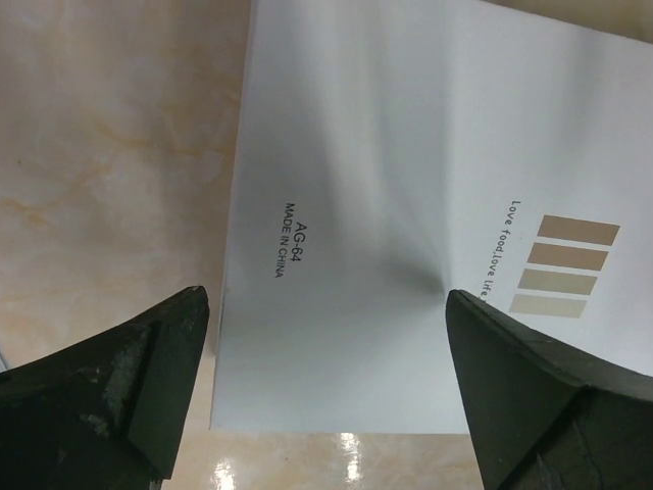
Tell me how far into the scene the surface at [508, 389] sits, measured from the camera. about 9.8 cm
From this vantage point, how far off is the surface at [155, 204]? about 16.8 cm
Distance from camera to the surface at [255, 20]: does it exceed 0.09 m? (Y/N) Y
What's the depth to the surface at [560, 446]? about 7.7 cm
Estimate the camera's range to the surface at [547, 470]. about 8.1 cm
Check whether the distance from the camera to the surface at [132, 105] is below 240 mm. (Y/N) Y
